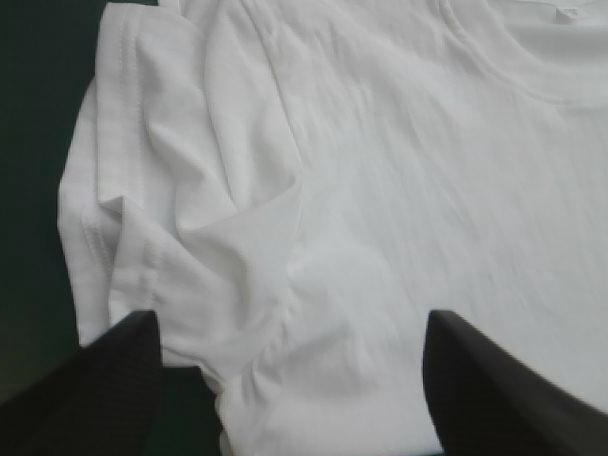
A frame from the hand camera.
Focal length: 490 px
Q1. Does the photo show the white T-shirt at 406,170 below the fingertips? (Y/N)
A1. N.

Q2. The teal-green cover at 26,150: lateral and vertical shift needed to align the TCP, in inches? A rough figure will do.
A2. 5in to the left, then 1in up.

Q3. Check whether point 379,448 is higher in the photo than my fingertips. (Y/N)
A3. N.

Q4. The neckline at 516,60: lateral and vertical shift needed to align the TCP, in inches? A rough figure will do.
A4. 5in to the right, then 2in up.

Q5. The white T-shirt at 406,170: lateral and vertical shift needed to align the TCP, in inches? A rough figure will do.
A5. 2in to the right, then 0in up.

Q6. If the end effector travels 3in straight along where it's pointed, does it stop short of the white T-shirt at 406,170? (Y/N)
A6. Y.

